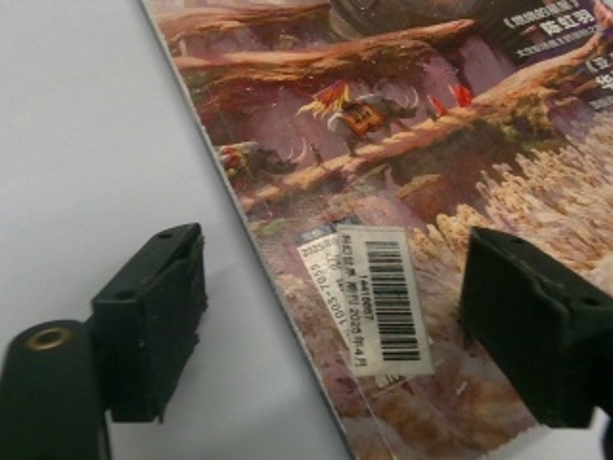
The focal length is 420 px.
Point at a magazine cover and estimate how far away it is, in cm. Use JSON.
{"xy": [412, 119], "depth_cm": 14.4}
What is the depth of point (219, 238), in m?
0.114
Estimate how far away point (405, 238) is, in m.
0.122
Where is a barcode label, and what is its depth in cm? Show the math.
Pixel: (387, 340)
Opposite edges: (371, 228), (392, 372)
Span in the image = sqrt((392 - 371)**2 + (372 - 228)**2) = 146 px
Actual span ~ 4.0 cm
Depth = focal length * actual span / span in the image = 420 * 4.0 / 146 = 11.5 cm
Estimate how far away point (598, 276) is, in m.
0.123
